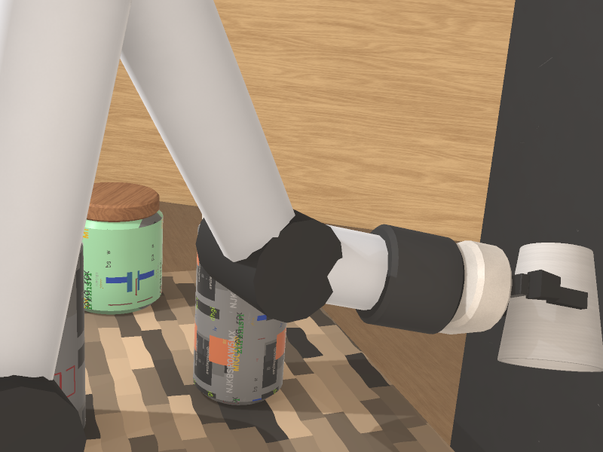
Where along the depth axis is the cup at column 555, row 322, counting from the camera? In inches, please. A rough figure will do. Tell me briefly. Depth: 20 inches.
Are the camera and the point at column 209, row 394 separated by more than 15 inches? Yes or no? Yes.
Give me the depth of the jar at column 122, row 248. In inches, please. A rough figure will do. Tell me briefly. About 27 inches.
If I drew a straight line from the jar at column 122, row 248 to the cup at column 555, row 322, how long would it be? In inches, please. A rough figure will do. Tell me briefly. ~14 inches
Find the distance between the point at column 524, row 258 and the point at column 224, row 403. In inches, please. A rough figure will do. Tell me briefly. Approximately 9 inches.
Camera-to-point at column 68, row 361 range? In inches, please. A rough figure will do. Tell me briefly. It's roughly 19 inches from the lens.
